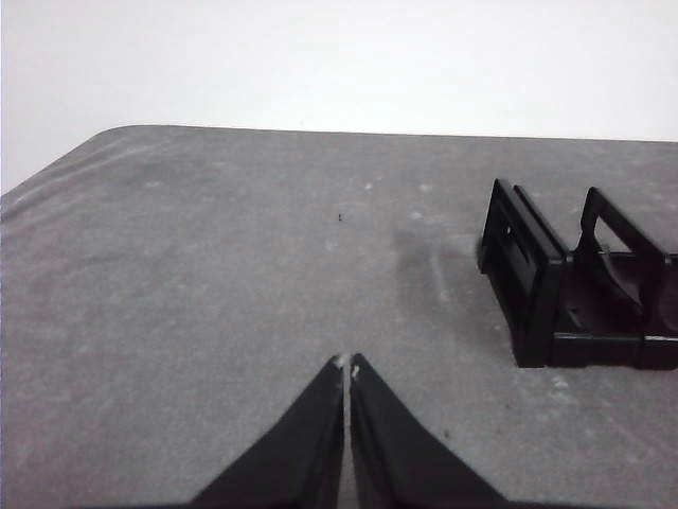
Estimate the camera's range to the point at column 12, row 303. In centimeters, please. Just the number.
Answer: 34.3
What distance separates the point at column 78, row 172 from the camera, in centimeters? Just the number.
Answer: 55.4
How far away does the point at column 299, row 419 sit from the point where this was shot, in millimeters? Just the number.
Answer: 90
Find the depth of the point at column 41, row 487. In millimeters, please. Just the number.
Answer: 225
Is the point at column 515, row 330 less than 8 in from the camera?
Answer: No
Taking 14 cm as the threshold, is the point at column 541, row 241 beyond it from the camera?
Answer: Yes
